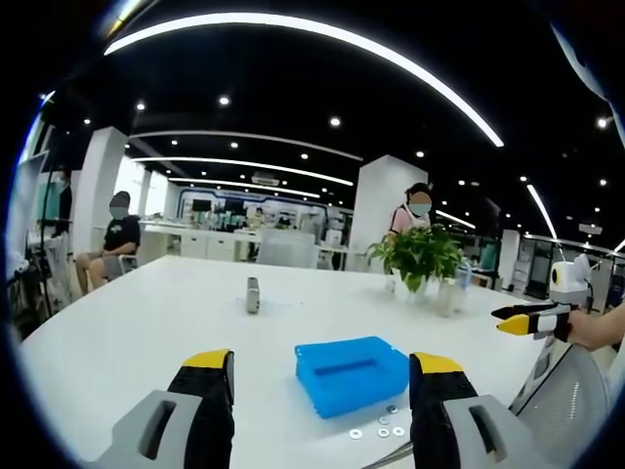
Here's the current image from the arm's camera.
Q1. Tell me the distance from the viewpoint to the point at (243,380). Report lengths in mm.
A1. 252

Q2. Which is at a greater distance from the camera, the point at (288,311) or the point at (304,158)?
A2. point at (304,158)

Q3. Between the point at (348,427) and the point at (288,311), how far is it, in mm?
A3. 394

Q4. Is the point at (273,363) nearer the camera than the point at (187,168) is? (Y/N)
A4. Y

